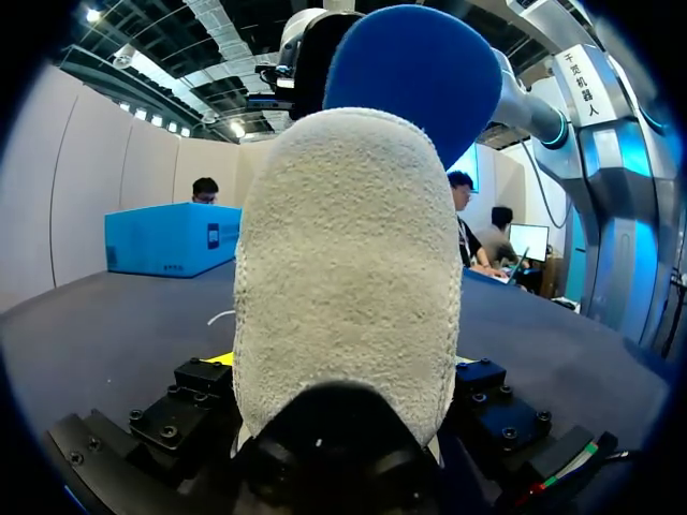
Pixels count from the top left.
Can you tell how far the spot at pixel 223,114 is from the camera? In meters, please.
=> approximately 4.090 m
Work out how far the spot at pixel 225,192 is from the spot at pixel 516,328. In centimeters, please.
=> approximately 287.1 cm
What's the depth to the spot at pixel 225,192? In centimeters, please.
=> approximately 239.7 cm
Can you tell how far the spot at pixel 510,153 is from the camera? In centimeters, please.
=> approximately 271.4 cm
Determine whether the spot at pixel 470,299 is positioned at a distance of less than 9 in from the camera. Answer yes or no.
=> no
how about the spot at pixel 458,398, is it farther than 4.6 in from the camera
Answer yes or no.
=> no
